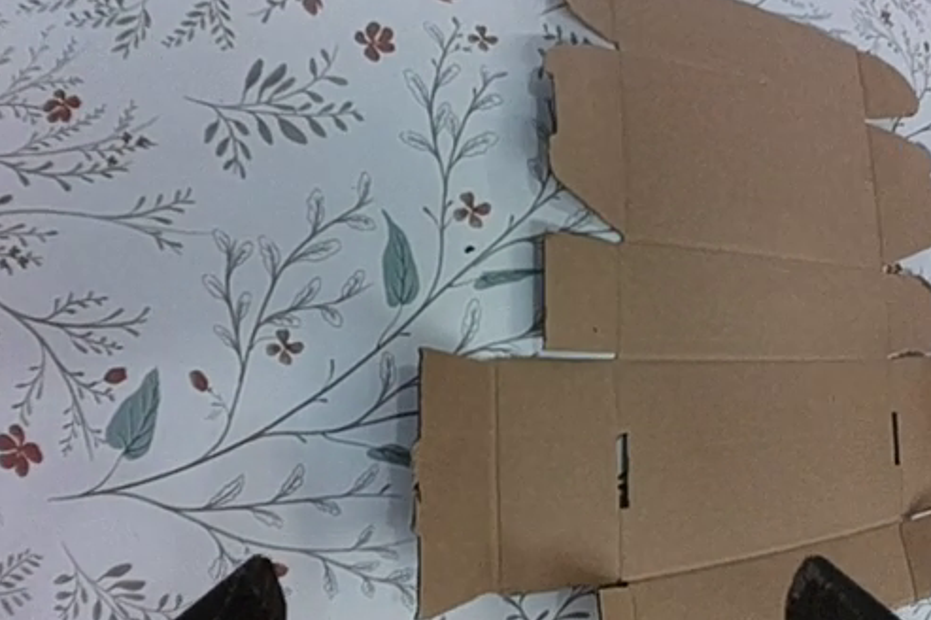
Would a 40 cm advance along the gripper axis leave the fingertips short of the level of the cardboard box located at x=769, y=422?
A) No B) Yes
A
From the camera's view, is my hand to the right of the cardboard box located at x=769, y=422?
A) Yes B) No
B
